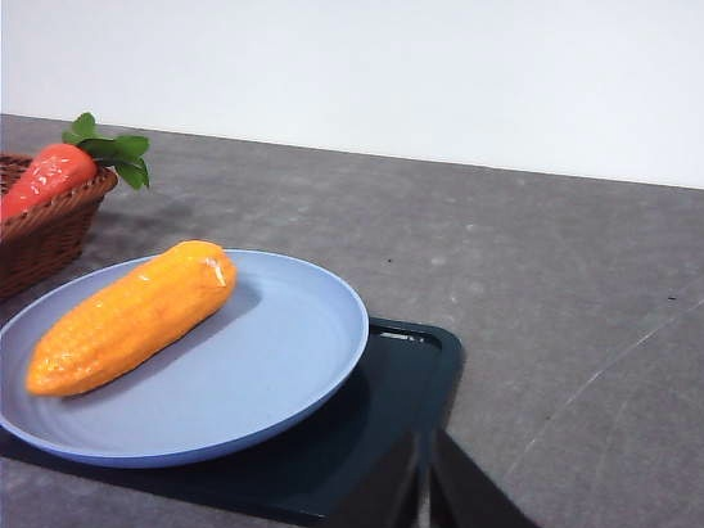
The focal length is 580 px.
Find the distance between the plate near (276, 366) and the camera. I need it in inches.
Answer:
13.4 in
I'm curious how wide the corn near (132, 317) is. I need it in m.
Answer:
0.046 m
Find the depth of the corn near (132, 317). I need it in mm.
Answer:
313 mm
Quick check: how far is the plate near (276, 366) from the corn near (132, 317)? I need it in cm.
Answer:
8.1 cm
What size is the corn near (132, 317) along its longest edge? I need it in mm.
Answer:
131 mm
